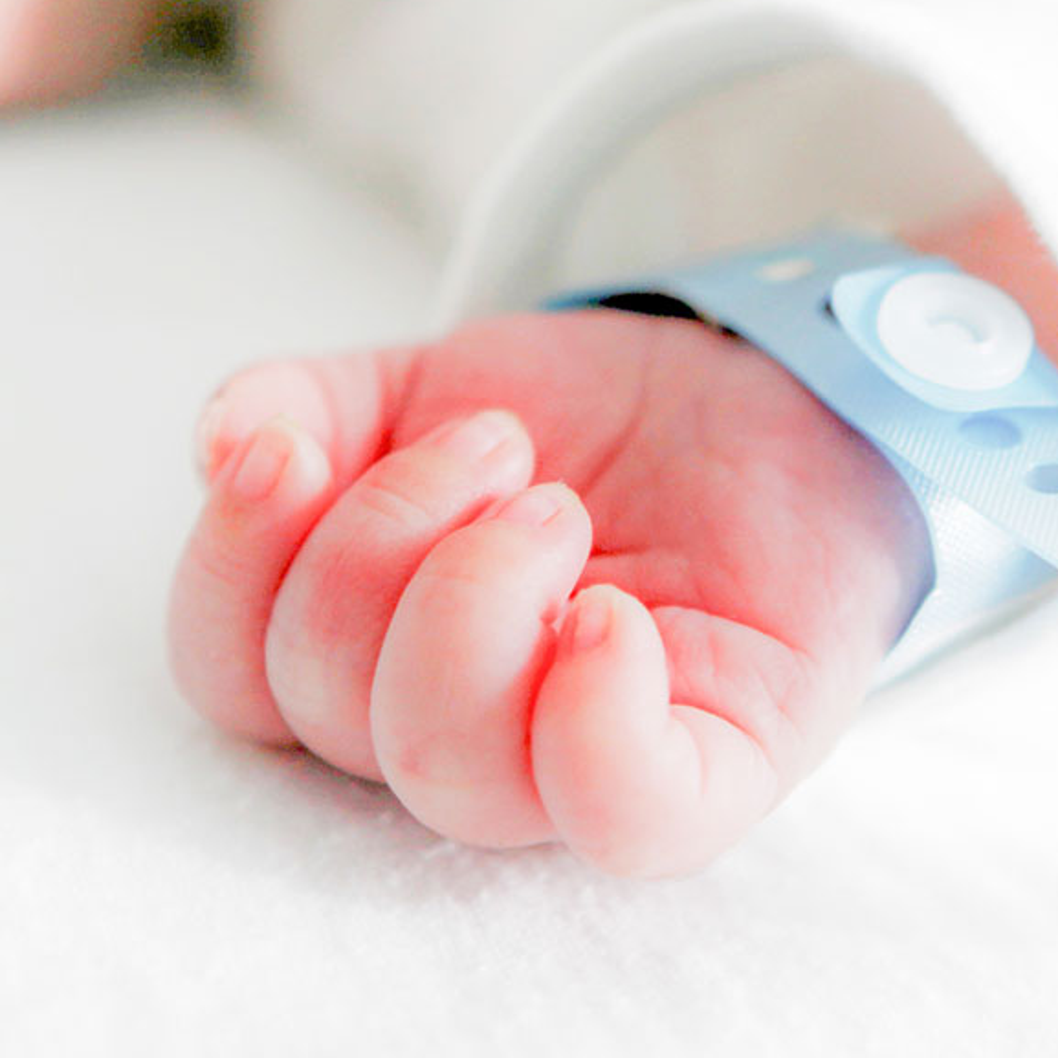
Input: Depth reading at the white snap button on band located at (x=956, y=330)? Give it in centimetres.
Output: ~17.1 cm.
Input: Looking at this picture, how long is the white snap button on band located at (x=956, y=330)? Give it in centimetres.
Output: ~1.1 cm.
